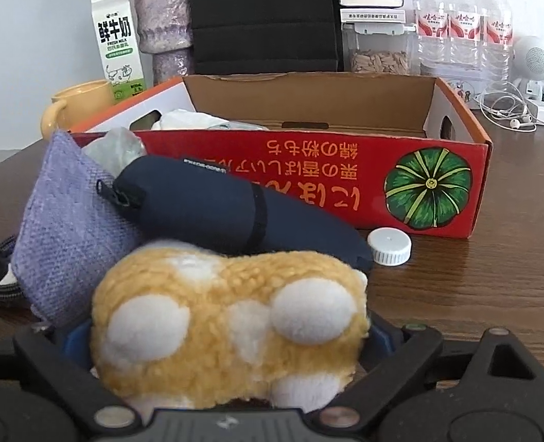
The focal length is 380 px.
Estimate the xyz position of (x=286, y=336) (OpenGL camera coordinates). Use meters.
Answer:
(0.004, -0.032, -0.102)

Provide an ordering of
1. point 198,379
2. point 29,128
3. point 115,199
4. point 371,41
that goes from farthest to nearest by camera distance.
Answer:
1. point 29,128
2. point 371,41
3. point 115,199
4. point 198,379

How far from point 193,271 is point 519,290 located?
0.661ft

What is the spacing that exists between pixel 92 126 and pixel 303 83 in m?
0.25

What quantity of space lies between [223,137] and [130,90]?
497 millimetres

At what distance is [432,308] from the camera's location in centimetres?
19.7

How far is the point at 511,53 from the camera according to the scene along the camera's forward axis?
1.755ft

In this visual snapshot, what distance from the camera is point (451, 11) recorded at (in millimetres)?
536

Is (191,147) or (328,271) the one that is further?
(191,147)

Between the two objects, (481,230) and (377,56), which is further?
(377,56)

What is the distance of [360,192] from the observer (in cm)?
24.9

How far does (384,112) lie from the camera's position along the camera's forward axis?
430 millimetres

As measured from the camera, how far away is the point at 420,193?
0.778 ft

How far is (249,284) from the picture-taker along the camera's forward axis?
4.20 inches

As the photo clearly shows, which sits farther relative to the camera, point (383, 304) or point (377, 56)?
point (377, 56)

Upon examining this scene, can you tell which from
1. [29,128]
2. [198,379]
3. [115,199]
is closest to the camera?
[198,379]

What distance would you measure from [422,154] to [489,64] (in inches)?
19.66

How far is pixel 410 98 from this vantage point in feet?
1.35

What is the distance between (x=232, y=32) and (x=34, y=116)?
2.407 ft

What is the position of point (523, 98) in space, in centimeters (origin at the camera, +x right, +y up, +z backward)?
(46.5, 21.7, -56.0)

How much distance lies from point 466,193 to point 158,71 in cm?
62.8

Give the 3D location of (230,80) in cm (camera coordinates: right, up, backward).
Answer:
(-5.0, 17.8, -46.0)

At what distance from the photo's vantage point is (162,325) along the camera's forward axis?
95 mm
